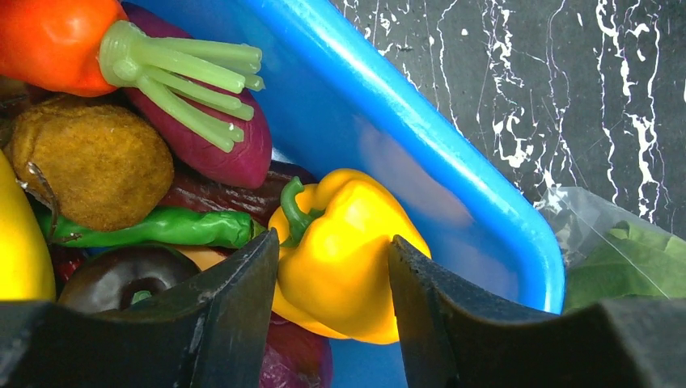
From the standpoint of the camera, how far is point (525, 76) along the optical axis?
0.26 m

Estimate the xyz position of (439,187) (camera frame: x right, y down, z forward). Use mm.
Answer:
(37, -4, 127)

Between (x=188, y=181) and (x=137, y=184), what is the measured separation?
0.119ft

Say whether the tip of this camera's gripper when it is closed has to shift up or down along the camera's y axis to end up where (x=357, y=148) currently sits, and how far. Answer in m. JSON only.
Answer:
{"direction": "up", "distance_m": 0.039}

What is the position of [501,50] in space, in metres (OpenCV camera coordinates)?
(0.122, -0.108, 0.255)

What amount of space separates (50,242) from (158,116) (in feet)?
0.23

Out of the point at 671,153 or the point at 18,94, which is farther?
the point at 671,153

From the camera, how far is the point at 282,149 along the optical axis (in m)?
0.19

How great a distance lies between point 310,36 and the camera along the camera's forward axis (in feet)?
0.33

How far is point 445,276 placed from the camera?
0.314ft

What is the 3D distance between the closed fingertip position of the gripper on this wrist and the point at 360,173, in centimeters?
3.2

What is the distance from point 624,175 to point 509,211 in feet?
0.84

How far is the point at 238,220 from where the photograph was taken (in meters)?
0.18

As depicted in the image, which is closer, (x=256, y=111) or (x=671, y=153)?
(x=256, y=111)

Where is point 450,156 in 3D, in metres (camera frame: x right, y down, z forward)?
(0.038, -0.014, 0.117)

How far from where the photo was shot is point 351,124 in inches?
5.14

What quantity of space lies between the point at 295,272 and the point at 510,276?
3.43 inches

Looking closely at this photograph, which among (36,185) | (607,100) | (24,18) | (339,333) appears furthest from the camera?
(607,100)

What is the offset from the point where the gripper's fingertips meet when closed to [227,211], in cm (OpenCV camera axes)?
(-5.3, -1.2, 2.9)

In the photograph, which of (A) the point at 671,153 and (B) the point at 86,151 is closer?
(B) the point at 86,151

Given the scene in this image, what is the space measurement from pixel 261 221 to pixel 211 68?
9.2cm

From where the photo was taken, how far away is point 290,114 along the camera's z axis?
6.12 inches

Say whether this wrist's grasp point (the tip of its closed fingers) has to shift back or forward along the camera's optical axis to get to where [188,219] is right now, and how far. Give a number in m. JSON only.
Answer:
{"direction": "forward", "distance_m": 0.021}

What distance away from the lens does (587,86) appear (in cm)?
27.7

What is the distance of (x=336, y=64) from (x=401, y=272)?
0.224 feet

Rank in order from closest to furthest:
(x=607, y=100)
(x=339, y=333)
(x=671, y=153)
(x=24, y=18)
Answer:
(x=24, y=18), (x=339, y=333), (x=607, y=100), (x=671, y=153)

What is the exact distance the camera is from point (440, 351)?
0.07 metres
